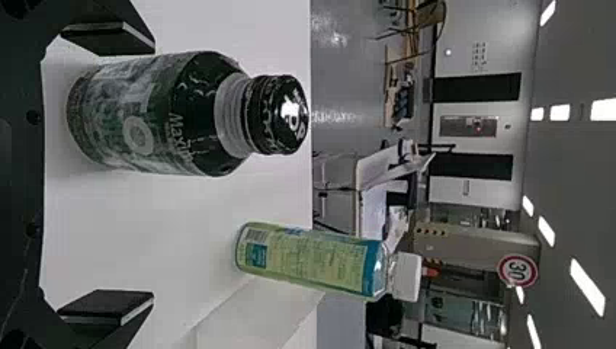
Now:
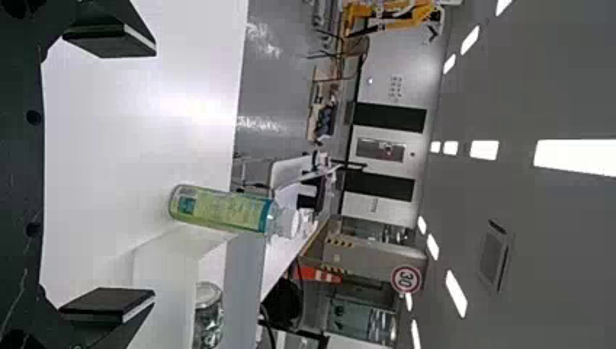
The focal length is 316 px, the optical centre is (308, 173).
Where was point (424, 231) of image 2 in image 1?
[532, 213]
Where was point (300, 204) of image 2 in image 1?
[389, 202]
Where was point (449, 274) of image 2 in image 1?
[574, 264]
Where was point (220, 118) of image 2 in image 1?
hidden
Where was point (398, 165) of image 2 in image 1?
[491, 140]
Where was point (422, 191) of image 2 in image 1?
[523, 166]
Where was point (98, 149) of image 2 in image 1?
[111, 207]
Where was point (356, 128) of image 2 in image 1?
[438, 106]
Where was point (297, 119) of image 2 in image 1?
[372, 107]
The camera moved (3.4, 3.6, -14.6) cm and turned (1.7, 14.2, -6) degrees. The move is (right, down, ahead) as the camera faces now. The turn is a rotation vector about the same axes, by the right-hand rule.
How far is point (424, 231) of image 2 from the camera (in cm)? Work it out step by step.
Same point in image 1: (532, 213)
Lens distortion: small
Without the rotation = (532, 213) rotated by (-1.7, -14.2, 6) degrees = (426, 234)
Shift in y = 234 - 231 = 3 px, too small to triangulate
Depth ≈ 815.5 cm
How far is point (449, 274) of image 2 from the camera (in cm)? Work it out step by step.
Same point in image 1: (574, 264)
Lens distortion: small
Without the rotation = (574, 264) rotated by (-1.7, -14.2, 6) degrees = (454, 280)
Shift in y = 280 - 274 = 6 px, too small to triangulate
Depth ≈ 561.8 cm
